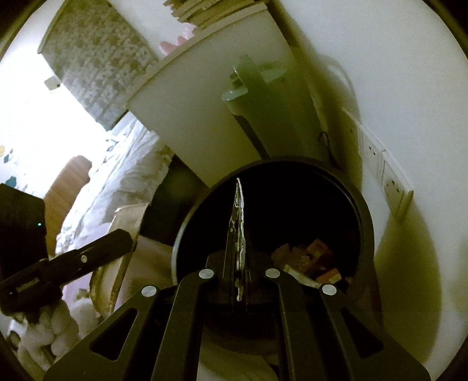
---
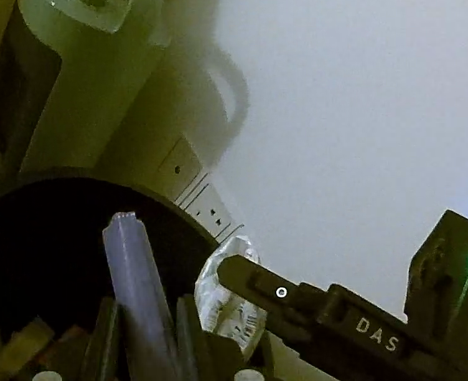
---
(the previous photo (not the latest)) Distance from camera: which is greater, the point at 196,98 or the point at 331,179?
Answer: point at 196,98
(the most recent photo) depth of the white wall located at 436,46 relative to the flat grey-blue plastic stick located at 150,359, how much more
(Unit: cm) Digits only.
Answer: 24.0
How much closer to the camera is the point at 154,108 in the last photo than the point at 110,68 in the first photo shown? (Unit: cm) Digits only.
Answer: 62.6
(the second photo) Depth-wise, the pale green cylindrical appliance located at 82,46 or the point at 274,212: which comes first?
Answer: pale green cylindrical appliance located at 82,46
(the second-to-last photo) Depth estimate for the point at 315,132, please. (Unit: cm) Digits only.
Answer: 44.7
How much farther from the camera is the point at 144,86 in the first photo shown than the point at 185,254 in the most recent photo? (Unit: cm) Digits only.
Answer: 10.2
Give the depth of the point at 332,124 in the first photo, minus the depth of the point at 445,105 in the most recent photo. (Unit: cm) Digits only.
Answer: 12.7
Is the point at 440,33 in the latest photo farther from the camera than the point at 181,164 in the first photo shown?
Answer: no
